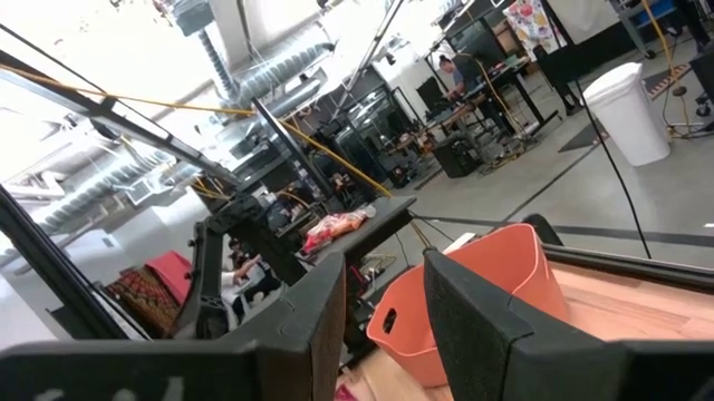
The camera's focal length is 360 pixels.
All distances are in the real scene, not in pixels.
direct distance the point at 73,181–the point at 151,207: 1021 mm
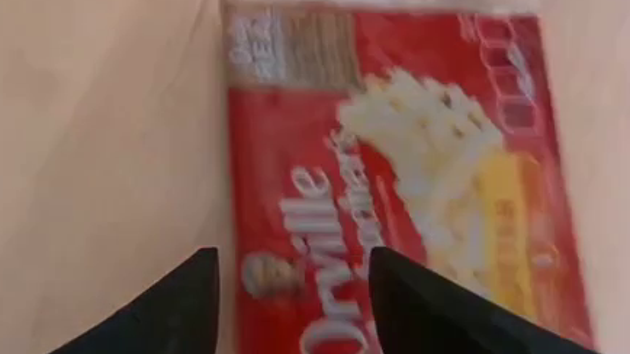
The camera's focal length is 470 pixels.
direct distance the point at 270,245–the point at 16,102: 81 mm
